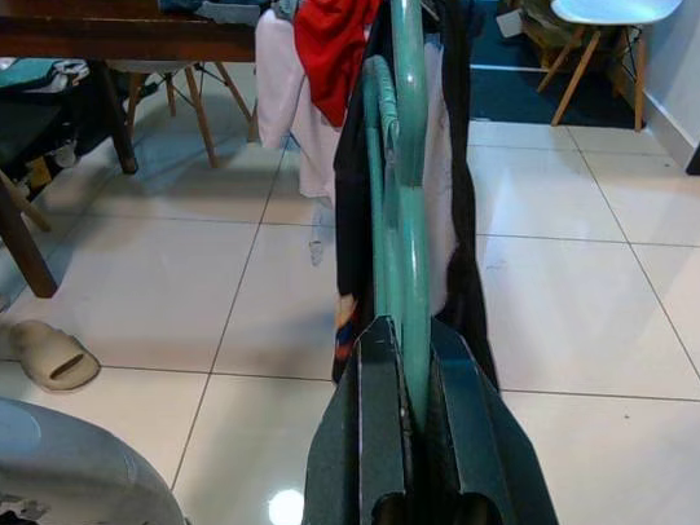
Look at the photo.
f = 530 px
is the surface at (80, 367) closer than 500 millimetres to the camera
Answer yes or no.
no
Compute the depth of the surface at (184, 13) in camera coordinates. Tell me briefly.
I'd estimate 898 millimetres.
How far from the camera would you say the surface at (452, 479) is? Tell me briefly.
Somewhere near 66 millimetres.
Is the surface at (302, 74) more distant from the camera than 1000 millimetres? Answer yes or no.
no
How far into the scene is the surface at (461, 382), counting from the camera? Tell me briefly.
Approximately 77 millimetres.
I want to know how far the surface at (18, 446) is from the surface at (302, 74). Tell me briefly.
Roughly 655 millimetres.
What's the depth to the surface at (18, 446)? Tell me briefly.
Maybe 357 millimetres.
